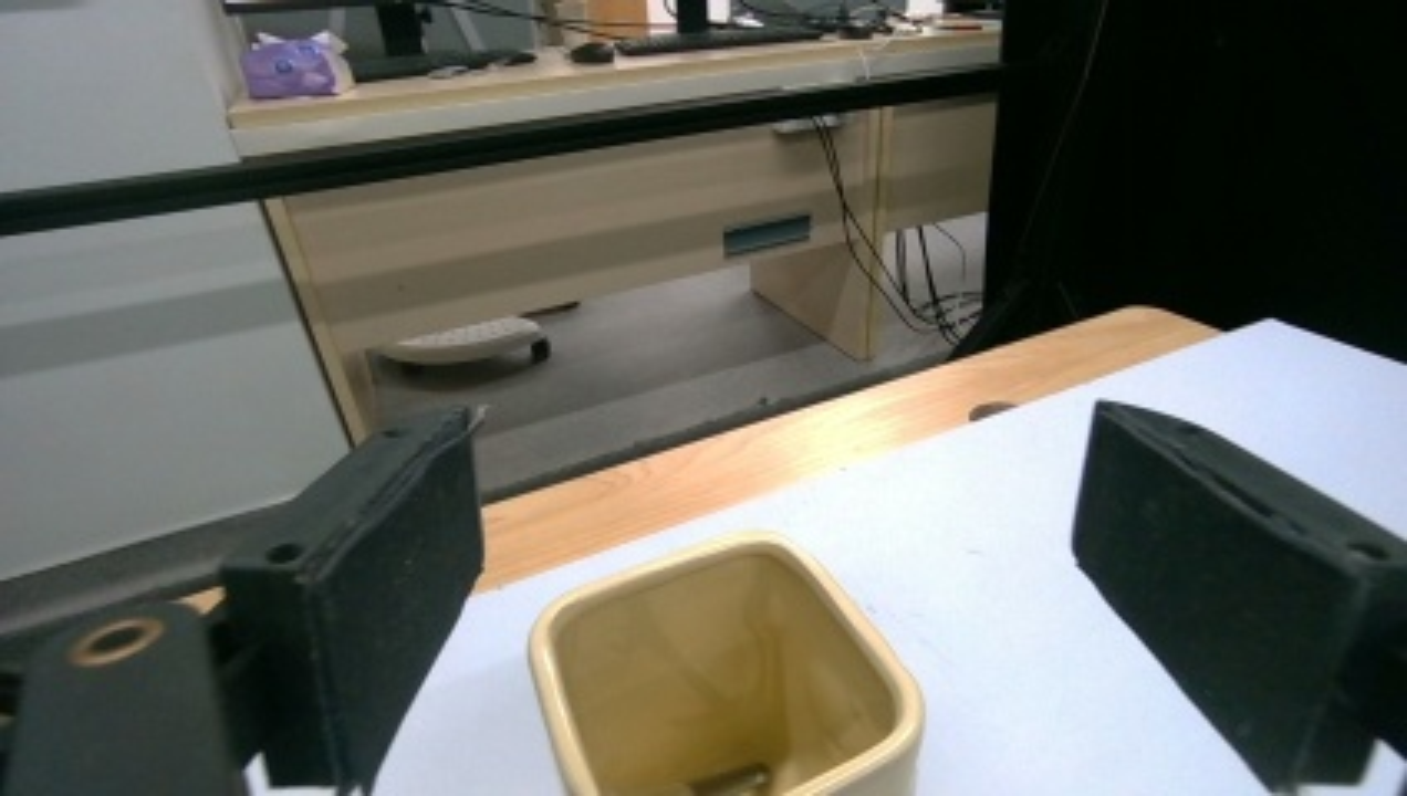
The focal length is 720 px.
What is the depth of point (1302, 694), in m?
0.06
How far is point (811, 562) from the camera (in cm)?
20.6
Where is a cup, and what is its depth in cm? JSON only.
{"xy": [731, 688], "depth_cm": 23.8}
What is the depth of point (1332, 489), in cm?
38.2
